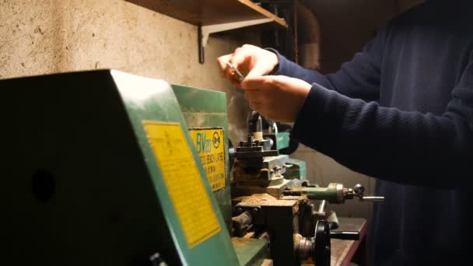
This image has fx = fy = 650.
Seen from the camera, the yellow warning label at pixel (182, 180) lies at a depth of 0.79m.
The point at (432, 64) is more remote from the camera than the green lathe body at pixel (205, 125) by 0.21m.
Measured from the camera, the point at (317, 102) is 1.04m away.
